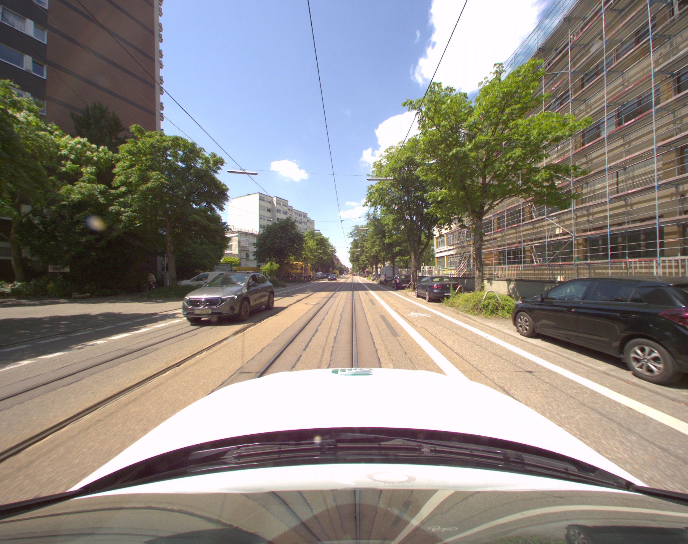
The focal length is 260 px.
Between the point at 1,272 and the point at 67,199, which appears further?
the point at 1,272

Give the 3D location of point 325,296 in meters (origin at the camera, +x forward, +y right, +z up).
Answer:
(17.56, -1.62, -1.71)

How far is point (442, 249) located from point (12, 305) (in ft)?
172

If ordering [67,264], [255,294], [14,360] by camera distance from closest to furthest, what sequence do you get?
[14,360], [255,294], [67,264]

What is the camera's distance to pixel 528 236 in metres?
26.1

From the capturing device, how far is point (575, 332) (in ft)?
16.0

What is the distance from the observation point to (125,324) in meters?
8.44

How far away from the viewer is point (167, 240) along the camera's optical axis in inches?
685

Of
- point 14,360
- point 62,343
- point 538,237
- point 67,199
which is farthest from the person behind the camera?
point 538,237

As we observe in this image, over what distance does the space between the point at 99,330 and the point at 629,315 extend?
40.2 feet

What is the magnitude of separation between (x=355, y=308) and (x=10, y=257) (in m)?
25.7

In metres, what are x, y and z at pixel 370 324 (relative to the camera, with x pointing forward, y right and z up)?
(7.55, 0.63, -1.57)

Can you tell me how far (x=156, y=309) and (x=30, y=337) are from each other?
5.51 m

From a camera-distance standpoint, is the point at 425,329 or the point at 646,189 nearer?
the point at 425,329

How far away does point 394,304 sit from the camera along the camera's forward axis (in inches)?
499

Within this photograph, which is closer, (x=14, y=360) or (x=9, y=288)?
(x=14, y=360)

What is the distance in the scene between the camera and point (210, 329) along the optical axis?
281 inches

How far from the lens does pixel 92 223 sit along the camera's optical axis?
52.4 feet

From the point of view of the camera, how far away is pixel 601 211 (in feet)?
60.8

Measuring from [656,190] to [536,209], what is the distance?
1051 cm

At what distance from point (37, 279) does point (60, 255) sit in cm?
552

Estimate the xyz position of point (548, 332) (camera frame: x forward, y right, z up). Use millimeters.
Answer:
(5510, 4281, -1316)

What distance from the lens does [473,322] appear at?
811 centimetres
